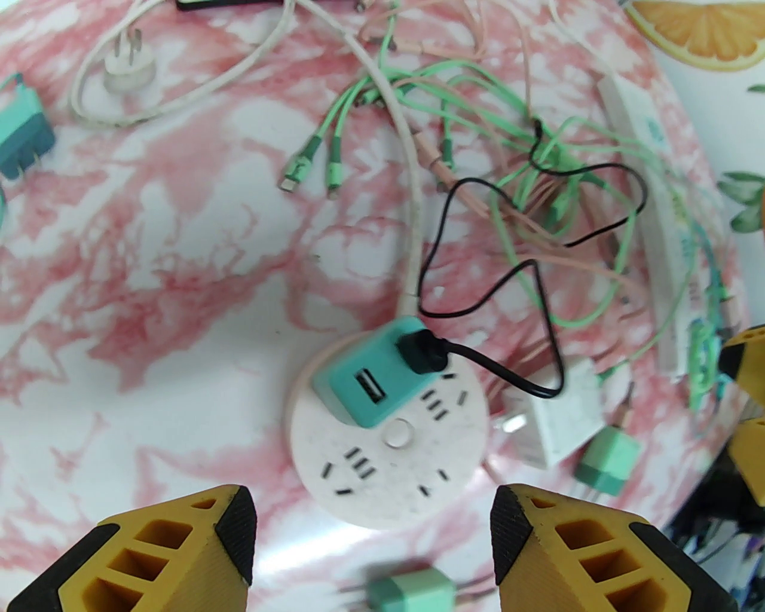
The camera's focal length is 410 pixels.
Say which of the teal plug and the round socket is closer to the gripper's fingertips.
The teal plug
